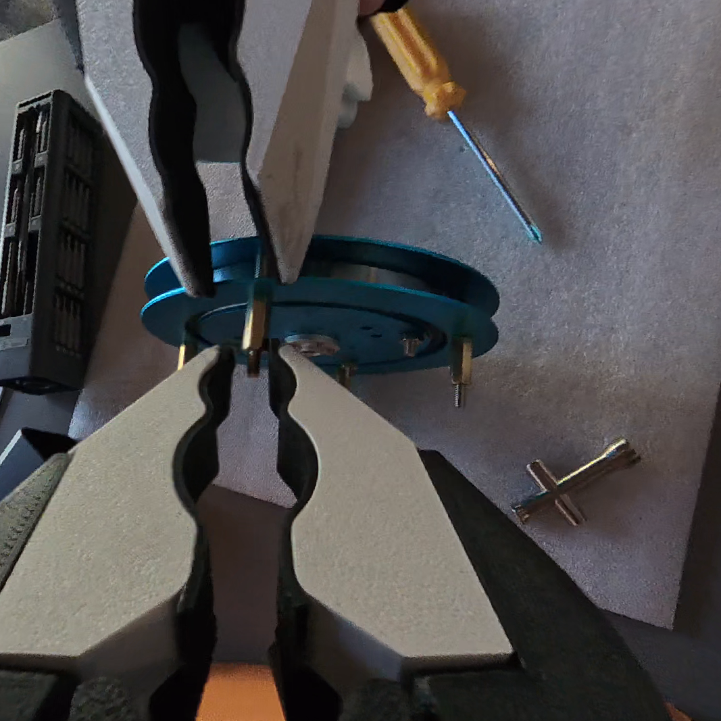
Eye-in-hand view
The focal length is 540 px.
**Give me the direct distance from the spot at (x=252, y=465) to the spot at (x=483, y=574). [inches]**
7.4

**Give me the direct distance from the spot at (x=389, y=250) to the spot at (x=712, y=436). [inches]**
5.9

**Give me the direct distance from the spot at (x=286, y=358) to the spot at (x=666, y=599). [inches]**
6.6

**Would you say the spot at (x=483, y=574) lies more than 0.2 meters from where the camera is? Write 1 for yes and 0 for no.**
0

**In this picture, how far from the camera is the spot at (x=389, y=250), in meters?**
0.142

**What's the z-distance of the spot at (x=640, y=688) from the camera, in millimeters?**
66

